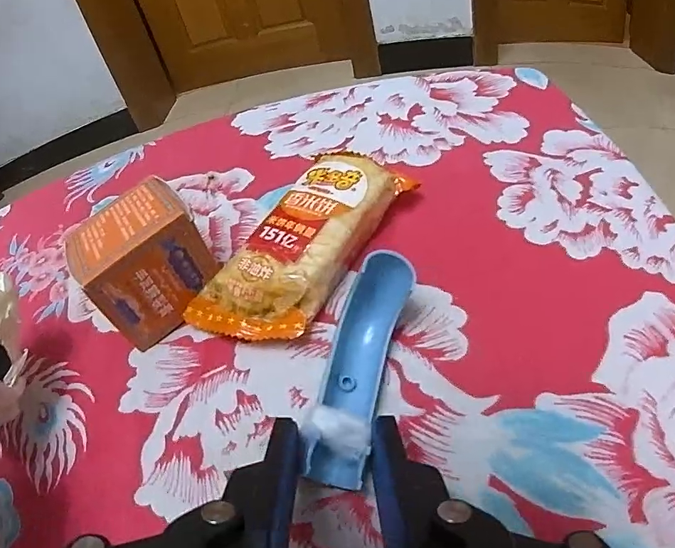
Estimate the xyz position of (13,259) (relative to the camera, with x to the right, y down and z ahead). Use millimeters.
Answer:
(-225, -16, 244)

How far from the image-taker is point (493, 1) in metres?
1.28

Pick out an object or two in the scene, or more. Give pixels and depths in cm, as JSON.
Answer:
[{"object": "orange snack packet", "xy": [302, 253], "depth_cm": 15.7}]

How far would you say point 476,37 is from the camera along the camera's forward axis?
54.05 inches

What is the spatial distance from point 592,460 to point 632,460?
15 mm

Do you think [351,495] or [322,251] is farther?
[322,251]

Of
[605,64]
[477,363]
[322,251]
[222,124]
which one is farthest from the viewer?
[605,64]

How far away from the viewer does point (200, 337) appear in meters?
0.17

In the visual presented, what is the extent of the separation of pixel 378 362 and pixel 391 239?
6.3 cm

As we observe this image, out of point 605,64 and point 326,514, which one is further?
point 605,64

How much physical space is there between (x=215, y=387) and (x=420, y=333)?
7.6cm

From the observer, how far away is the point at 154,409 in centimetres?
14.8

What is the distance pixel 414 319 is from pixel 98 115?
1843 mm

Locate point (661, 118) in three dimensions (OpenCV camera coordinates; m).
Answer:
(1.106, -0.571, 1.127)

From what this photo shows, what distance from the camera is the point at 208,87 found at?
1.73 m

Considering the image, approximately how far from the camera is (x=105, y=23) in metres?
1.25

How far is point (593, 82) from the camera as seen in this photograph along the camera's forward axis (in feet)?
4.30

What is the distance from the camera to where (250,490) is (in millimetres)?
84
